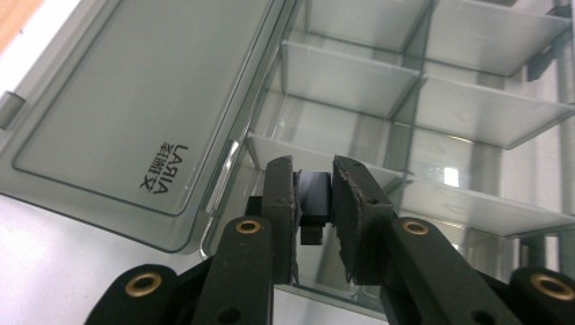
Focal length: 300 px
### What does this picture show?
A black two-fingered gripper holds a small grey and black object over an open, clear plastic box with empty compartments.

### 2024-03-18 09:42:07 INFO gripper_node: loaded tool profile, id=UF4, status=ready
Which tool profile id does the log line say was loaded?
The loaded tool profile id is UF4.

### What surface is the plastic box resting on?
A white tabletop

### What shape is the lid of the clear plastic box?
Rectangular with rounded corners

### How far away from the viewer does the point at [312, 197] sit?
Roughly 10.4 cm.

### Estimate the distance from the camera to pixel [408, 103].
Roughly 14.0 cm.

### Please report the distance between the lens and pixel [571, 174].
Roughly 11.5 cm.

